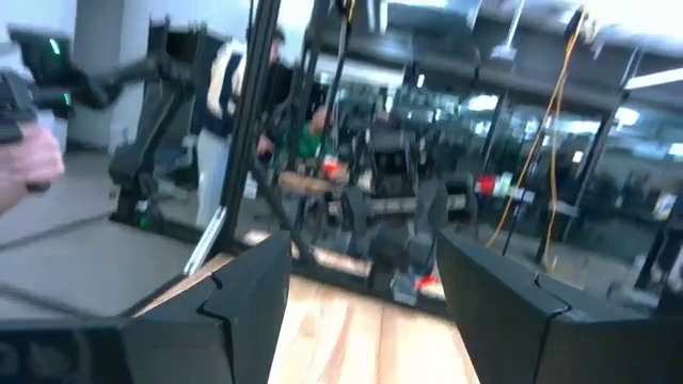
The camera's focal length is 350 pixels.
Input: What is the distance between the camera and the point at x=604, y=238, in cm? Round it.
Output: 438 centimeters.
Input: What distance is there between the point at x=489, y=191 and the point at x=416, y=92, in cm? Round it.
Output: My estimate is 158 centimeters.
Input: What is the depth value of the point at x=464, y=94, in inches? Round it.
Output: About 170 inches.
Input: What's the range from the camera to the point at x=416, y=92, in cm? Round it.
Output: About 434 centimeters from the camera.
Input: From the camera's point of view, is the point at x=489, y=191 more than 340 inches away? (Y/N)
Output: N.
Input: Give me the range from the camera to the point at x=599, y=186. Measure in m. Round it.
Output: The depth is 4.32 meters.
